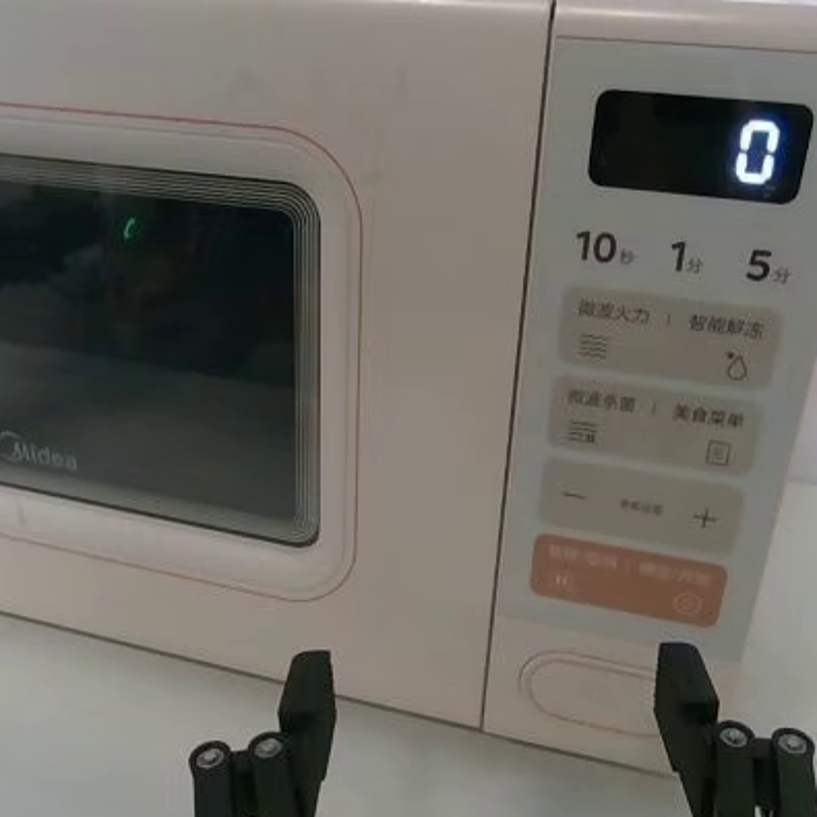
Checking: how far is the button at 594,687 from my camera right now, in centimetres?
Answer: 27.2
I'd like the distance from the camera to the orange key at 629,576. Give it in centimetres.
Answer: 25.4
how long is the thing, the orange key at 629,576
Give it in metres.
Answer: 0.059
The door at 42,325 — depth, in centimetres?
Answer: 28.5
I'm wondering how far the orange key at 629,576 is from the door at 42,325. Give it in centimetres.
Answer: 21.8
